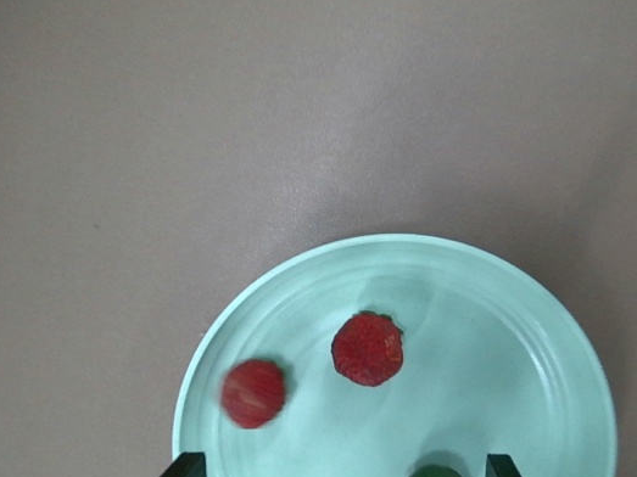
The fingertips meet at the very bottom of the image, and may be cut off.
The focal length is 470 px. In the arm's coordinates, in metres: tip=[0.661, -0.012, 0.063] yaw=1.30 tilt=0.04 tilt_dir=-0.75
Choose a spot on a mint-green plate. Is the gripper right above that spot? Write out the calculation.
Mint-green plate: pixel (502, 374)
Spot straight below the gripper: (359, 396)
Error right in the picture ~ 0.069 m
Error up in the picture ~ 0.011 m
Picture right, in the arm's axes = (cos(yaw), sin(yaw)) = (cos(1.30), sin(1.30)) = (0.267, 0.964)
Picture up, in the arm's axes = (-sin(yaw), cos(yaw)) = (-0.964, 0.267)
Move = error right * picture right + error up * picture up = 0.069 * (0.267, 0.964) + 0.011 * (-0.964, 0.267) = (0.008, 0.069) m
Target = tip + move = (0.661, -0.012) + (0.008, 0.069) = (0.669, 0.057) m
Distance to move = sqrt(0.008**2 + 0.069**2) = 0.069 m
Lined up (within 0.02 m)? 0.069 >= 0.02, so no
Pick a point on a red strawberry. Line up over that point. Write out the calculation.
Red strawberry: pixel (367, 352)
Spot straight below the gripper: (359, 396)
Error right in the picture ~ 0.006 m
Error up in the picture ~ 0.029 m
Picture right, in the arm's axes = (cos(yaw), sin(yaw)) = (cos(1.30), sin(1.30)) = (0.267, 0.964)
Picture up, in the arm's axes = (-sin(yaw), cos(yaw)) = (-0.964, 0.267)
Move = error right * picture right + error up * picture up = 0.006 * (0.267, 0.964) + 0.029 * (-0.964, 0.267) = (-0.026, 0.014) m
Target = tip + move = (0.661, -0.012) + (-0.026, 0.014) = (0.635, 0.002) m
Distance to move = sqrt((-0.026)**2 + 0.014**2) = 0.030 m
Lined up before the move (within 0.02 m)? 0.030 >= 0.02, so no
